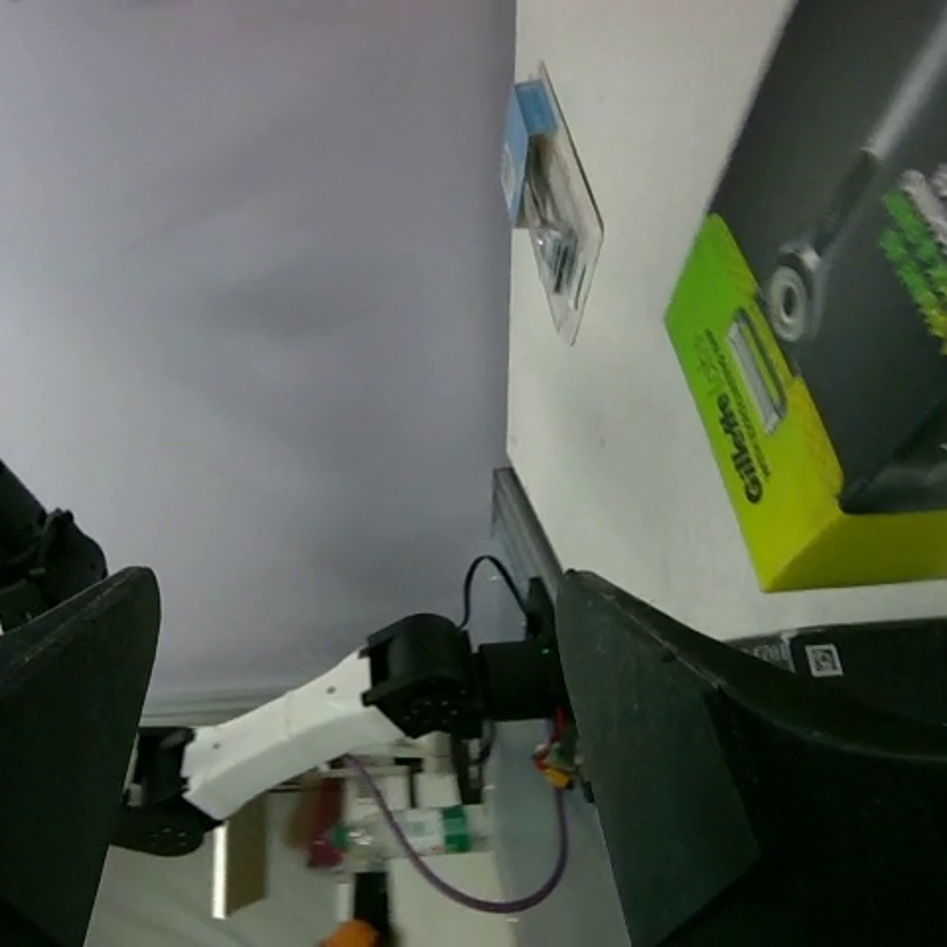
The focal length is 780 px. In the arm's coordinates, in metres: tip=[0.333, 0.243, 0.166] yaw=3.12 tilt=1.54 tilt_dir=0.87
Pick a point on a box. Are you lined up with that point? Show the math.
Box: pixel (829, 316)
Where the gripper would land if lowered straight down: (892, 546)
Gap right in the image ≈ -0.045 m
Gap up in the image ≈ -0.022 m, after correcting for the viewing angle (in raw pixels, the point is above the landing spot)
Image right, in the arm's axes = (cos(yaw), sin(yaw)) = (cos(3.12), sin(3.12)) = (-1.000, 0.022)
Image up, in the arm's axes = (-sin(yaw), cos(yaw)) = (-0.022, -1.000)
Move = gap right × image right + gap up × image up = -0.045 × (-1.000, 0.022) + (-0.022) × (-0.022, -1.000) = (0.045, 0.021) m
Goal = tip + move = (0.333, 0.243) + (0.045, 0.021) = (0.378, 0.264) m
Length of the move = √(0.045² + 0.021²) = 0.050 m
Lined up (within 0.02 m)? 0.050 ≥ 0.02, so no
